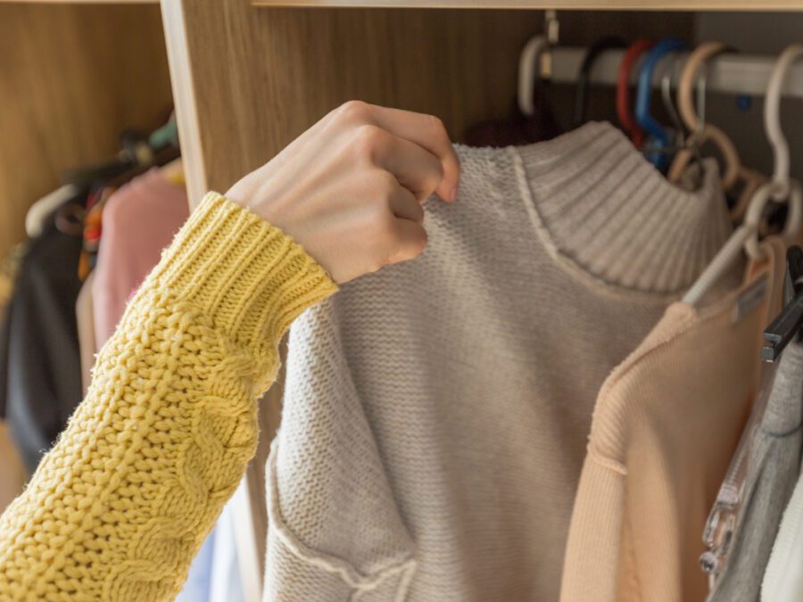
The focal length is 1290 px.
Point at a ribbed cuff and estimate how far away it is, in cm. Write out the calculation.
Pixel: (240, 273)
Edges: (175, 238), (308, 306)
Size in pixels = sqrt((308 - 175)**2 + (306 - 238)**2) = 149 px
Real size ~ 8.4 cm
Distance from the camera = focal length * real size / size in pixels = 1290 * 8.4 / 149 = 72.7 cm
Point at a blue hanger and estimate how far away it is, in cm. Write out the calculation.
Pixel: (645, 102)
Edges: (651, 162), (658, 42)
Size in pixels = sqrt((658 - 651)**2 + (162 - 42)**2) = 120 px
Real size ~ 9.2 cm
Distance from the camera = focal length * real size / size in pixels = 1290 * 9.2 / 120 = 98.9 cm
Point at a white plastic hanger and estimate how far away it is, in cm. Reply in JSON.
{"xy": [765, 191], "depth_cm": 92.3}
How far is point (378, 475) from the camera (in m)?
0.85
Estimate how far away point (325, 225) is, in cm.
74.6
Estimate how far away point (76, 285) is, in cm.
116.3
